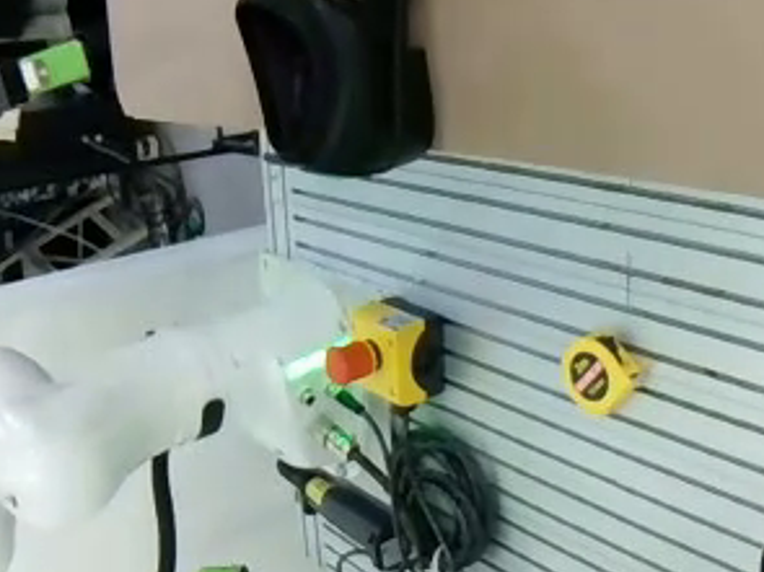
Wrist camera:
From the camera's viewpoint, should the tape measure be moved left or right to close the sideways gap to the black shoe?
left
If I add a logo on one half, which half keeps it off the tape measure, left or right?
left
If a list named the tape measure as the compact one and the black shoe as the bulky one, would the list contain an error?
no
Would a sticker reading 'bigger of the pair' be misplaced if it went on the black shoe rather than the tape measure?
no
